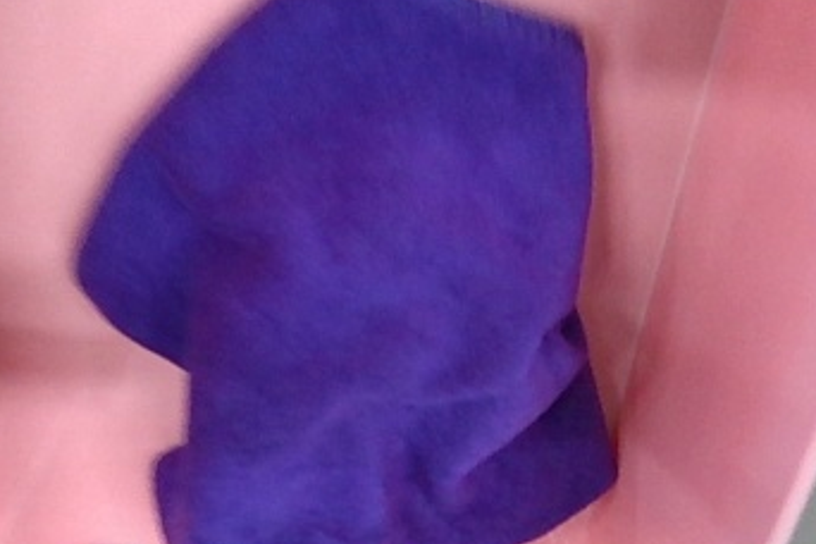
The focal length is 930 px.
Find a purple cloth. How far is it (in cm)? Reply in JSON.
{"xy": [337, 230], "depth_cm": 23.6}
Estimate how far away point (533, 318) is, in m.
0.254
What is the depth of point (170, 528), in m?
0.287
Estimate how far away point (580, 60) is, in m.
0.240
